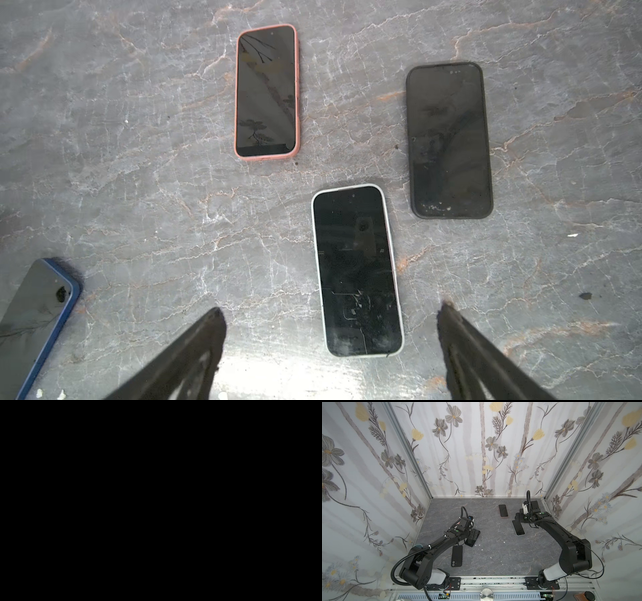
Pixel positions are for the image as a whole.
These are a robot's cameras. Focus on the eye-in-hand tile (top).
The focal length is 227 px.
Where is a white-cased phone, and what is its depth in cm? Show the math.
Position in the image: (358, 270)
Edges: (319, 277), (393, 268)
Apparent size = √((393 - 319)² + (277 - 268)²) = 75 px
Real size ≈ 7.2 cm
Depth = focal length · real size / apparent size = 227 · 7.2 / 75 = 21.8 cm
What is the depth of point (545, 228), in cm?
21.3
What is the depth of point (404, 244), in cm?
22.8
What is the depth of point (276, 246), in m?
0.243
